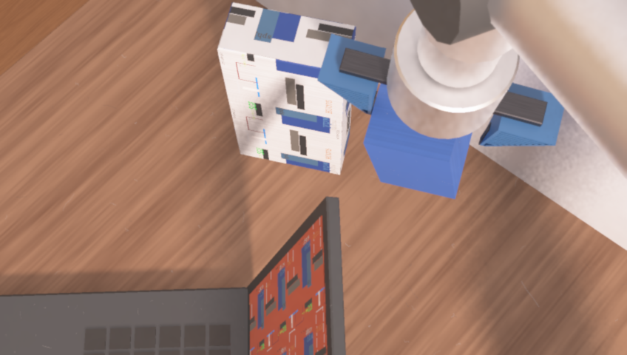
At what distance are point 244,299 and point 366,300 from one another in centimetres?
9.6

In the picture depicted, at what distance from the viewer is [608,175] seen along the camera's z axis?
0.626 m

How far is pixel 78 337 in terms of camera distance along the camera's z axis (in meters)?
0.660

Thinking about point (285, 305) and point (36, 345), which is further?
point (36, 345)

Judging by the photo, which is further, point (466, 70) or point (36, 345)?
point (36, 345)

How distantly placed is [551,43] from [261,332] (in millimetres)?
393

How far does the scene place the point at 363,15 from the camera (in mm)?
682

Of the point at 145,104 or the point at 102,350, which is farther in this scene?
the point at 145,104

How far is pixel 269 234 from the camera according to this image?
2.306 feet

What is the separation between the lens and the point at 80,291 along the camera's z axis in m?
0.686

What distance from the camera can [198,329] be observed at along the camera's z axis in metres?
0.660

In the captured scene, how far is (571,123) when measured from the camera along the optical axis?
1.986 feet

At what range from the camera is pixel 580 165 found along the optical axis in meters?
0.640

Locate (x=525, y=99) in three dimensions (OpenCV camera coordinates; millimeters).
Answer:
(119, -44, 485)

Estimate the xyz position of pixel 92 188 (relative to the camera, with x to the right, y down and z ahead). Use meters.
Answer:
(-0.184, 0.010, 0.720)

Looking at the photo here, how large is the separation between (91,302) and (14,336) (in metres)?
0.062

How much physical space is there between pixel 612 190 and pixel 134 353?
0.378m
